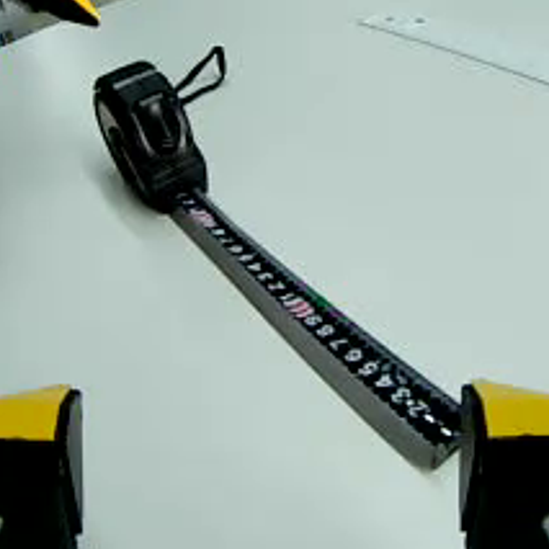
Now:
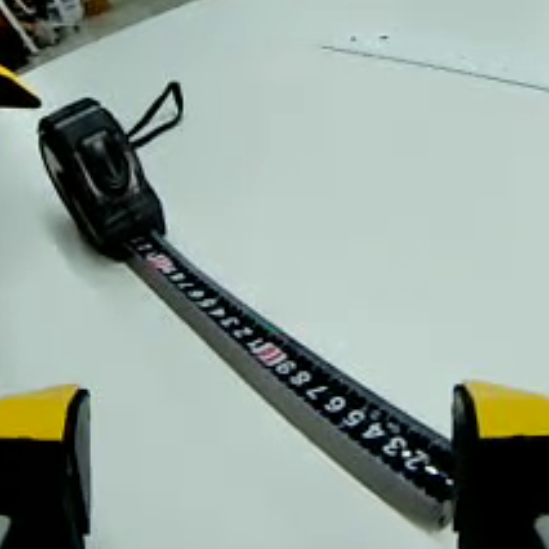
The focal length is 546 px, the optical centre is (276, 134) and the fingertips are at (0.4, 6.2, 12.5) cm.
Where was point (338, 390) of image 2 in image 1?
[357, 343]
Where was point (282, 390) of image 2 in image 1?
[308, 339]
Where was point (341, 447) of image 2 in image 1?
[356, 392]
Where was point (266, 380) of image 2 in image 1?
[295, 329]
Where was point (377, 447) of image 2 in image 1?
[386, 395]
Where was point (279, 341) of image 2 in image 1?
[308, 297]
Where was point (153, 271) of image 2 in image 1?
[196, 225]
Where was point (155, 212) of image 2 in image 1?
[200, 171]
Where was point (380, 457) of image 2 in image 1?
[388, 404]
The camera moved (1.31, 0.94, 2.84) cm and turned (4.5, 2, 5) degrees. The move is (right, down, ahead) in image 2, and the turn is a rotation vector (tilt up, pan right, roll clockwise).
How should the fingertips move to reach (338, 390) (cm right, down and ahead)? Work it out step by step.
Match in image 1: (357, 343)
Lens distortion: too large to triangulate
Depth by eye ≈ 18.9 cm
Right of the camera ≈ 2.4 cm
Down from the camera ≈ 9.7 cm
From the fingertips = (right, down, depth) − fingertips = (2.4, 9.7, 18.9) − (0.4, 6.2, 12.5) = (2.0, 3.5, 6.4) cm
Would closing now pinch that exact spot? no
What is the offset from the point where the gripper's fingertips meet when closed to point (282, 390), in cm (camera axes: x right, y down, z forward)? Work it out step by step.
Match in image 1: (308, 339)
Lens distortion: too large to triangulate
Depth by eye ≈ 19.6 cm
Right of the camera ≈ 0.2 cm
Down from the camera ≈ 10.0 cm
From the fingertips = (right, down, depth) − fingertips = (0.2, 10.0, 19.6) − (0.4, 6.2, 12.5) = (-0.2, 3.8, 7.1) cm
Would closing now pinch that exact spot? no
